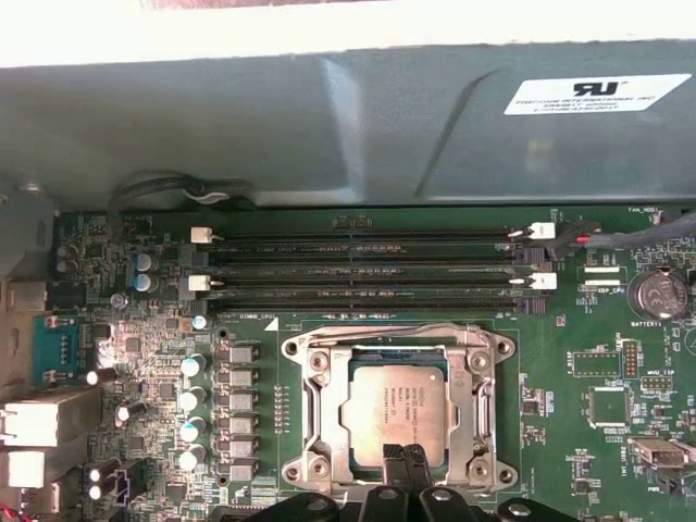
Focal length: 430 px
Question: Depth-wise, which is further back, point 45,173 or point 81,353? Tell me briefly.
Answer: Point 81,353 sits farther back.

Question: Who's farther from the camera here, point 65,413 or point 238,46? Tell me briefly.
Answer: I think point 65,413.

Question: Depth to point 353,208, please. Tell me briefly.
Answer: Its depth is about 19.8 centimetres.

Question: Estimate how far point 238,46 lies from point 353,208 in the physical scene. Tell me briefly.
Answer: It's about 12.3 centimetres.

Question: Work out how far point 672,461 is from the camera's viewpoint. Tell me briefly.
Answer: Around 17.2 centimetres.

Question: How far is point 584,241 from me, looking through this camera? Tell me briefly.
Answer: Around 16.5 centimetres.

